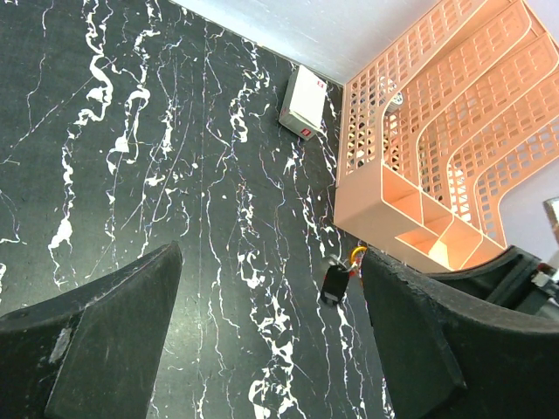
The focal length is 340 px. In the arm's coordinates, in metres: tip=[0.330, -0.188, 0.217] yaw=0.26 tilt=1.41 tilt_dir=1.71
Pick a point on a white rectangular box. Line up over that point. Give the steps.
White rectangular box: pixel (303, 102)
Going straight down, the gripper lands at: (136, 324)
Offset right in the image ~ 0.164 m
Offset up in the image ~ 0.326 m
Image right, in the arm's axes = (cos(yaw), sin(yaw)) = (cos(0.26), sin(0.26)) = (0.966, 0.257)
Image up, in the arm's axes = (-sin(yaw), cos(yaw)) = (-0.257, 0.966)
Move = offset right * image right + offset up * image up = 0.164 * (0.966, 0.257) + 0.326 * (-0.257, 0.966) = (0.075, 0.357) m
Target = tip + move = (0.330, -0.188) + (0.075, 0.357) = (0.405, 0.169) m
Length of the move = sqrt(0.075**2 + 0.357**2) = 0.365 m
Already lined up (within 0.02 m)? 0.365 >= 0.02, so no
